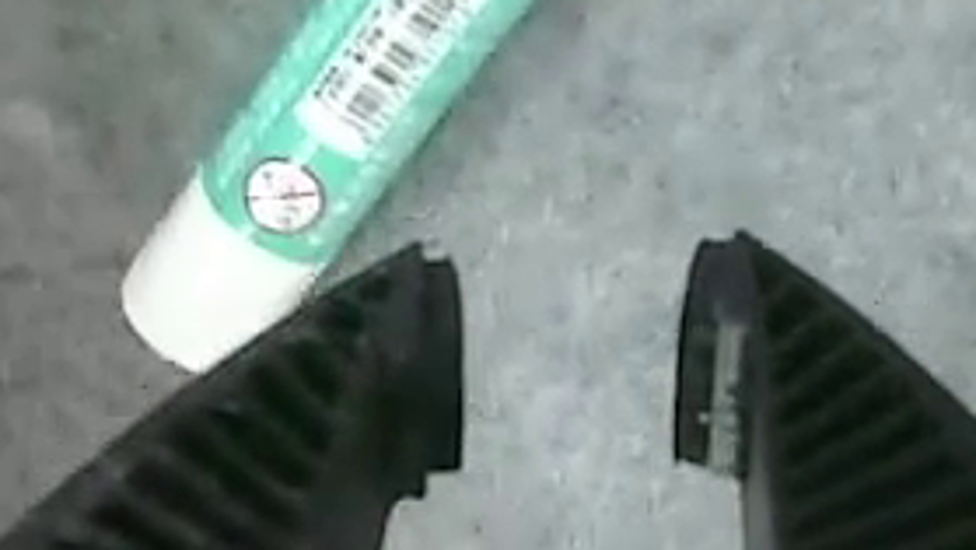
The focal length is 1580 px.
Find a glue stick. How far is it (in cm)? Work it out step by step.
Pixel: (376, 68)
Edges: (296, 36), (428, 134)
Size in pixels = sqrt((428 - 296)^2 + (134 - 36)^2) = 164 px
Actual size ≈ 1.9 cm
Distance from the camera = focal length * actual size / size in pixels = 1580 * 1.9 / 164 = 18.3 cm
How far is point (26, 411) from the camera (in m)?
0.225
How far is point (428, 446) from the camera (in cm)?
12.4
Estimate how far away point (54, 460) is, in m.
0.230
